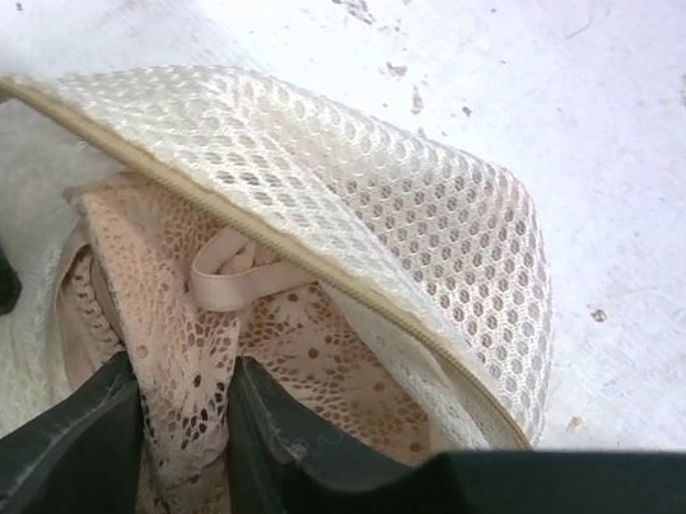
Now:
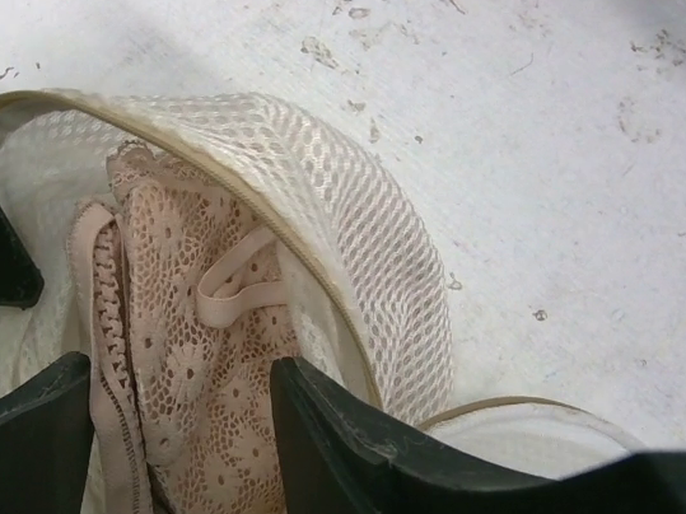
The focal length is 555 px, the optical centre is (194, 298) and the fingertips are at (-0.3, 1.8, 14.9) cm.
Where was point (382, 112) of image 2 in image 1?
[425, 78]
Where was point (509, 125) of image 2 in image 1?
[565, 97]
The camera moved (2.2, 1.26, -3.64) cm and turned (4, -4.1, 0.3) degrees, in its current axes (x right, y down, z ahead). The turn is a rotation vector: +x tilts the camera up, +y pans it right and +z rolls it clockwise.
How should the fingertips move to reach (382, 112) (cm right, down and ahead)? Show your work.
Same point in image 1: (425, 78)
Lens distortion: small
Without the rotation = (425, 78) rotated by (-4, 4.1, -0.3) degrees = (465, 114)
Parallax in x = 465 - 382 = 83 px
Pixels from centre = 465 - 194 = 271 px
Depth = (focal length · move right - pixels from centre · move ahead) / parallax = (555 · 2.2 - 271 · (-3.64)) / 83 = (1221 - (-986.44)) / 83 = 2207.44 / 83 = 26.6 cm
Right of the camera = (x - centre x) · depth / focal length = (382 - 194) · 26.6 / 555 = 9.0 cm
Down from the camera = (y - centre y) · depth / focal length = (112 - 298) · 26.6 / 555 = -8.9 cm
From the fingertips = (right, down, depth) - fingertips = (9.0, -8.9, 26.6) - (-0.3, 1.8, 14.9) = (9.3, -10.7, 11.7) cm
Between the fingers? no
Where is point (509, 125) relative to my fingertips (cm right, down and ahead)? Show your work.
Same point in image 1: (565, 97)
Lens distortion: small
Without the rotation = (565, 97) rotated by (-4, 4.1, -0.3) degrees = (615, 129)
Parallax in x = 615 - 509 = 106 px
Pixels from centre = 615 - 194 = 421 px
Depth = (focal length · move right - pixels from centre · move ahead) / parallax = (555 · 2.2 - 421 · (-3.64)) / 106 = (1221 - (-1532.44)) / 106 = 2753.44 / 106 = 26.0 cm
Right of the camera ≈ 15.0 cm
Down from the camera ≈ -8.2 cm
From the fingertips = (right, down, depth) - fingertips = (15.0, -8.2, 26.0) - (-0.3, 1.8, 14.9) = (15.3, -10.0, 11.1) cm
Between the fingers? no
